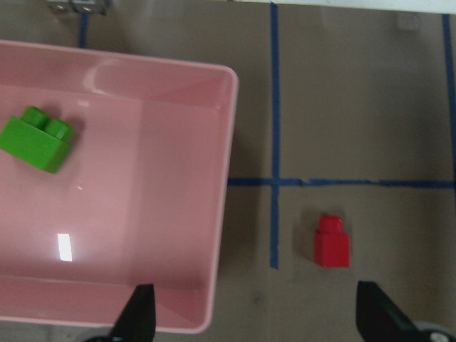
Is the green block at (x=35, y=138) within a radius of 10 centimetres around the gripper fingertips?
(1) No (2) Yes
1
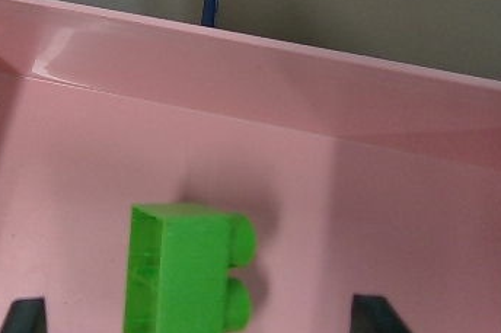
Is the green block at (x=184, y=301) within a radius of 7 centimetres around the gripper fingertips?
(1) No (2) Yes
1
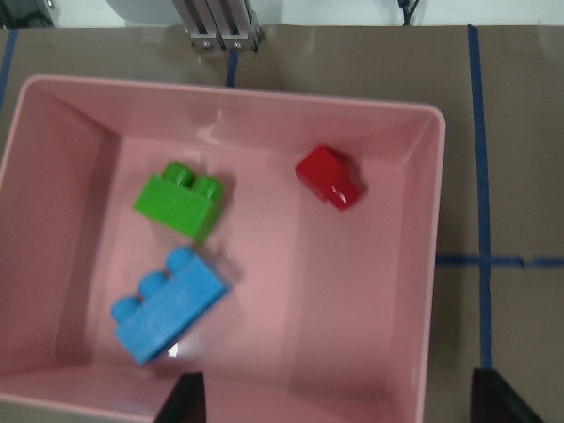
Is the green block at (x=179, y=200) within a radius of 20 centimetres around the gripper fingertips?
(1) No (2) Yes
1
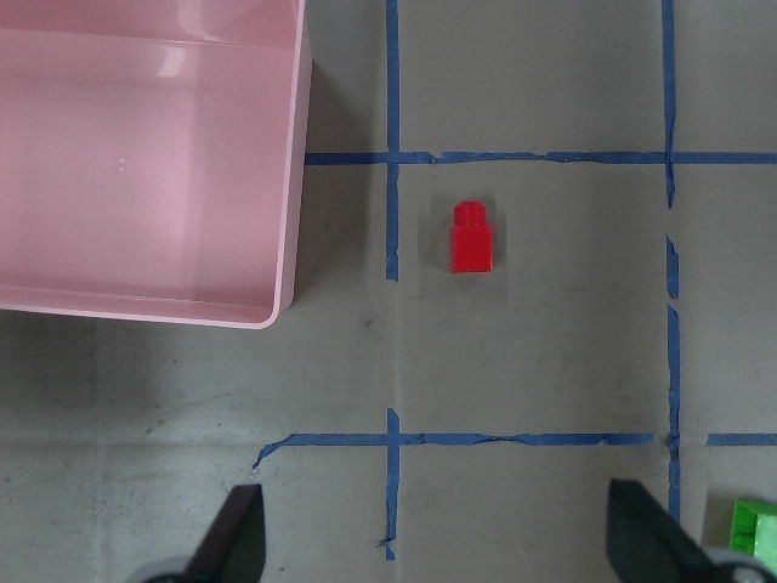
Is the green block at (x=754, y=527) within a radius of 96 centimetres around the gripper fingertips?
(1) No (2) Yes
2
